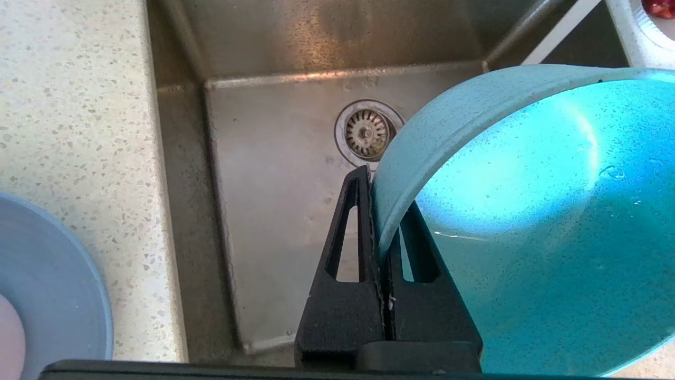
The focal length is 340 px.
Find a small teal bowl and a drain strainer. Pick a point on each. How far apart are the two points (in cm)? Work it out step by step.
Small teal bowl: at (52, 288), depth ≈ 21.0 cm
Drain strainer: at (369, 123), depth ≈ 49.9 cm
Offset in the image plane ≈ 27.3 cm
Depth offset = 49.9 - 21.0 = 28.9 cm
Straight-line distance = √(offset in the image plane² + depth offset²) = √(27.3² + 28.9²) = 39.8 cm
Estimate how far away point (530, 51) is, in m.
0.472
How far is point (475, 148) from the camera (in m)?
0.138
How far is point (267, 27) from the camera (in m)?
0.363
